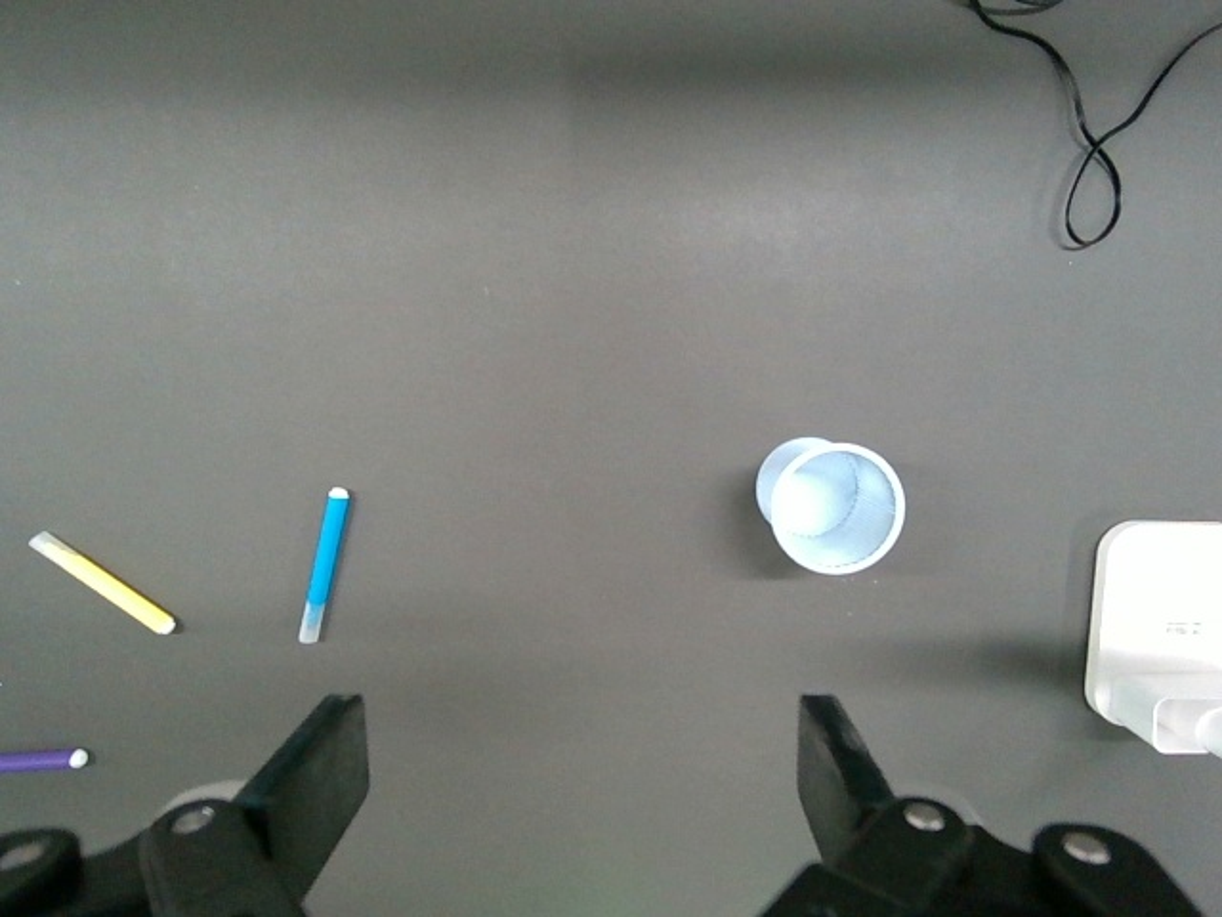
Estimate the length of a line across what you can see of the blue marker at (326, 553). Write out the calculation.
Real size ≈ 13.5 cm
Edges: (308, 642), (340, 488)
Size in the image = √((340 − 308)² + (642 − 488)²) = 157 px
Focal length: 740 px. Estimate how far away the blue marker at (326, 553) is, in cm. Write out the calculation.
Depth = focal length × real size ÷ size in the image = 740 × 13.5 ÷ 157 = 63.6 cm
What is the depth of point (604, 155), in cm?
56.6
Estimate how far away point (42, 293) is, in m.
0.590
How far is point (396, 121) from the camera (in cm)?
56.7
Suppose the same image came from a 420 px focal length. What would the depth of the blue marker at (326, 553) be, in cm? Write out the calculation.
Depth = focal length × real size ÷ size in the image = 420 × 13.5 ÷ 157 = 36.1 cm
